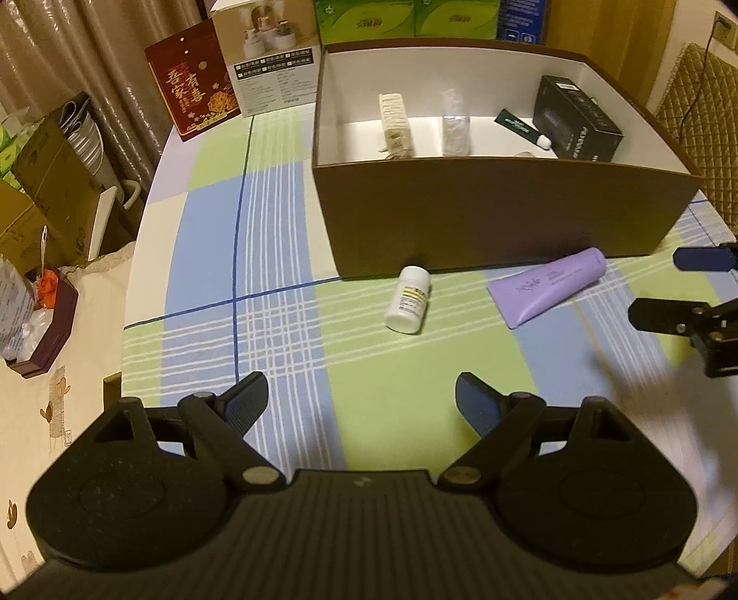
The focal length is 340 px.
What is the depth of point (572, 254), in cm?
27.0
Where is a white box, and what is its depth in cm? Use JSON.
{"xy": [267, 60], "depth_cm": 37.7}
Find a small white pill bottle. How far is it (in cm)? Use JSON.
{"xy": [408, 299], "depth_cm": 24.9}
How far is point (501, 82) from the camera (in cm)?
35.1
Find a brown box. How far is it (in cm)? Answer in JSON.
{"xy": [503, 217], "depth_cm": 22.7}
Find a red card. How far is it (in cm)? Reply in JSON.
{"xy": [193, 88], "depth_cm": 37.4}
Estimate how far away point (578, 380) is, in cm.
22.4
